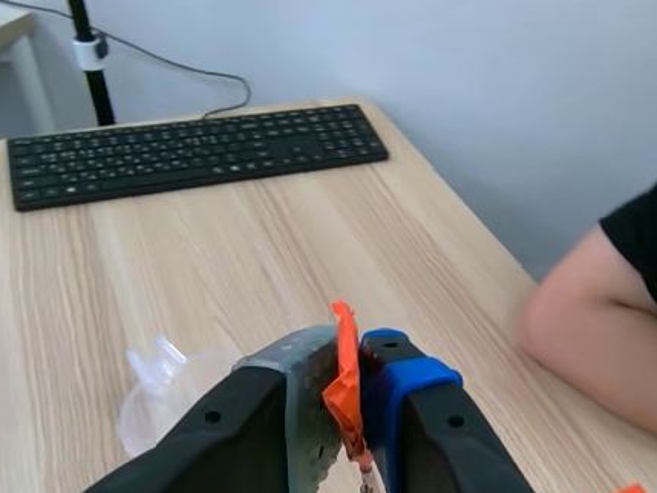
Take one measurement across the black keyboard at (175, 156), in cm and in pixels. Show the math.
Real size ≈ 41.0 cm
Edges: (12, 176), (375, 133)
Size in the image = √((375 - 12)² + (176 - 133)²) = 366 px
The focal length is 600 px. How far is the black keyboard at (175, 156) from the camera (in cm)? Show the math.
Distance = focal length · real size / size in the image = 600 · 41.0 / 366 = 67.2 cm
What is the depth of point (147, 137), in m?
0.694
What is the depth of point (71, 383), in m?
0.479
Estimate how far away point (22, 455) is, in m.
0.432
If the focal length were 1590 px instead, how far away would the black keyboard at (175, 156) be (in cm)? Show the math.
Distance = focal length · real size / size in the image = 1590 · 41.0 / 366 = 178.1 cm
